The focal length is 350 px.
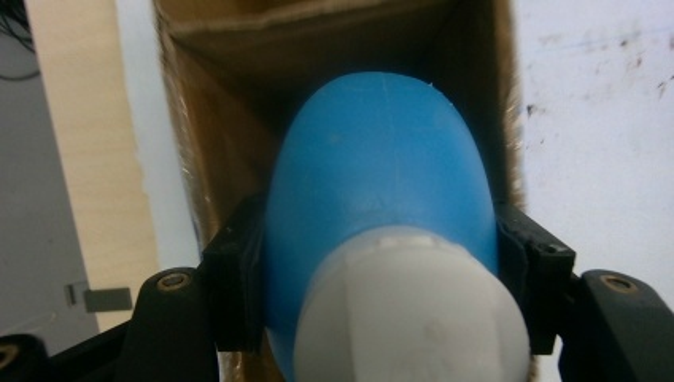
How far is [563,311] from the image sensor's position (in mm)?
76

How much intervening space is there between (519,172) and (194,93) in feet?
0.331

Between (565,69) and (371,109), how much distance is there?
0.769 ft

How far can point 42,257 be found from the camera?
93.8 centimetres

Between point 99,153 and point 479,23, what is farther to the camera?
point 99,153

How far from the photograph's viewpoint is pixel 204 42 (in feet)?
0.352

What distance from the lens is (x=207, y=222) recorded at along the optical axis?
111 millimetres

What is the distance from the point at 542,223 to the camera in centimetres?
25.6

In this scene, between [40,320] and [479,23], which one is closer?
[479,23]

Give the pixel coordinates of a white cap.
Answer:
(409, 314)

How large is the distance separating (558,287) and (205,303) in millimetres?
75

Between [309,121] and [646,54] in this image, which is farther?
[646,54]

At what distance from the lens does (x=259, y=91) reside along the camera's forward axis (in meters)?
0.166

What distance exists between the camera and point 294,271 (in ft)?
0.251

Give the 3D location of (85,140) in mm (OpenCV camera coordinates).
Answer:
(-206, -41, 281)

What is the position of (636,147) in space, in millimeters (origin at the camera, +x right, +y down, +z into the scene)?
(217, -31, 246)

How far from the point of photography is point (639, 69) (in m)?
0.241

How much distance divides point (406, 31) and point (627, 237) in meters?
0.245
